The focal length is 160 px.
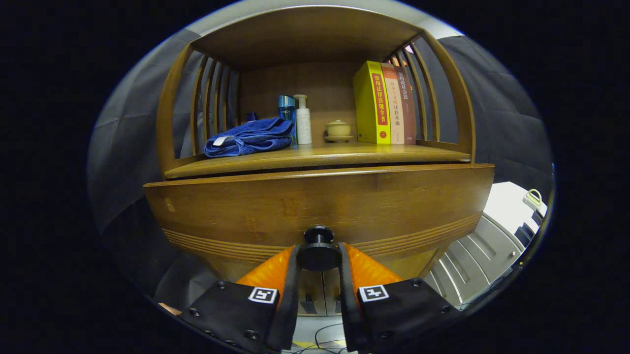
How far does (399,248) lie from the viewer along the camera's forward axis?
159 mm

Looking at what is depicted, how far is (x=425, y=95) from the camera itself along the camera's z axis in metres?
0.27

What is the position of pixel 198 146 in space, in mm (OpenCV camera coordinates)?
(-273, -96, 278)

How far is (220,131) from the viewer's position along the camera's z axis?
1.203 ft

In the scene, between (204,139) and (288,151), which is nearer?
(288,151)

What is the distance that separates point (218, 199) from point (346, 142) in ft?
1.20

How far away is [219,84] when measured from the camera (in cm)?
30.5

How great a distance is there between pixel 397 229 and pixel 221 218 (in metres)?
0.19

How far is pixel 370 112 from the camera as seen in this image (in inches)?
14.13

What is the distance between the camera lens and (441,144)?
25.6cm

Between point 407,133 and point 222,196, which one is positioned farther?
point 407,133

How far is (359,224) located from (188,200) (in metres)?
0.19

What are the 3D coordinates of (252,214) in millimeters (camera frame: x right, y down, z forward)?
(-64, 34, 142)

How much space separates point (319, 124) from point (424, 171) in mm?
427

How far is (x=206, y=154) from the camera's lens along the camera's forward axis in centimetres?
28.3

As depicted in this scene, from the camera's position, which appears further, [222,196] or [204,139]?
[204,139]

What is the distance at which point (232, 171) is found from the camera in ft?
0.59

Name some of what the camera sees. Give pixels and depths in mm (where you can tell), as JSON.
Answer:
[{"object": "tabletop", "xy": [315, 155], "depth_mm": 174}, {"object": "lidded cup", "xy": [339, 129], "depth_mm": 421}, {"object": "dark knob", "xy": [318, 246]}, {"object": "folded blue towel", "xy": [249, 138], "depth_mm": 254}, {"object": "drawer", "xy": [315, 205], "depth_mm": 140}]
